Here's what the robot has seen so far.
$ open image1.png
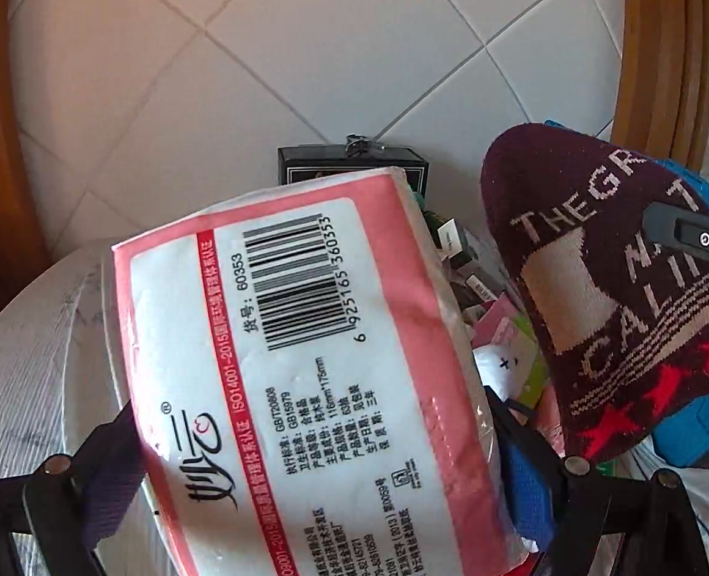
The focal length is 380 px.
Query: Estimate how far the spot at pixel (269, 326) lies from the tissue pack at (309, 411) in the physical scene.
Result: 0.9 in
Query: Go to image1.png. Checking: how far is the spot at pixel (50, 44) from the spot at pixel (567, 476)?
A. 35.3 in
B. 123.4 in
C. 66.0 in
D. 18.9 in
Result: A. 35.3 in
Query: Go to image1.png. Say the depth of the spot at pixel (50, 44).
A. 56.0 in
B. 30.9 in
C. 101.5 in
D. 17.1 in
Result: D. 17.1 in
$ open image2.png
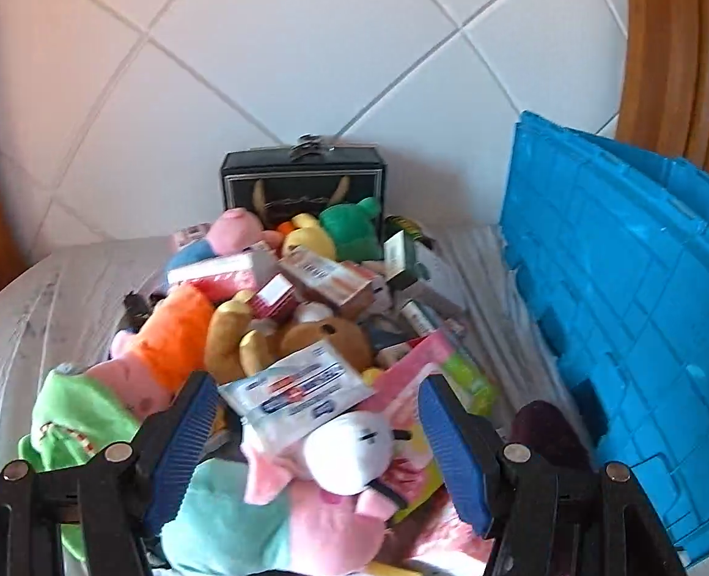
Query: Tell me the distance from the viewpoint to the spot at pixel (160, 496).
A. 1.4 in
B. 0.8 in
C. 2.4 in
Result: C. 2.4 in
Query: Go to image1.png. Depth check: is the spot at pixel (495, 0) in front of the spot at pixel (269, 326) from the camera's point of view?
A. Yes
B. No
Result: B. No
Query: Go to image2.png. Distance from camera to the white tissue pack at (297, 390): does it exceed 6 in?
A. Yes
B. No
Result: A. Yes
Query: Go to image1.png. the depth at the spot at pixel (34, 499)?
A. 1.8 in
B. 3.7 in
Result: A. 1.8 in
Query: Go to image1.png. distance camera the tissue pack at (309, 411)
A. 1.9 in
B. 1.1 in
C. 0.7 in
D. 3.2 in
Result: D. 3.2 in
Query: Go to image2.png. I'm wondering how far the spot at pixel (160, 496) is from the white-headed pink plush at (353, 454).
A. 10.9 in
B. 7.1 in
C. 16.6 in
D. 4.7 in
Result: B. 7.1 in
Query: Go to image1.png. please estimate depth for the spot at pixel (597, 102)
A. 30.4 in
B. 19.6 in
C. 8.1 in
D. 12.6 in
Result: A. 30.4 in
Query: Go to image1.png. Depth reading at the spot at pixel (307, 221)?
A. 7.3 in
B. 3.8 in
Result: B. 3.8 in
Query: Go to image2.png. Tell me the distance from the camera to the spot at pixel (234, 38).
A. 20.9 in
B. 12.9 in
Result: A. 20.9 in
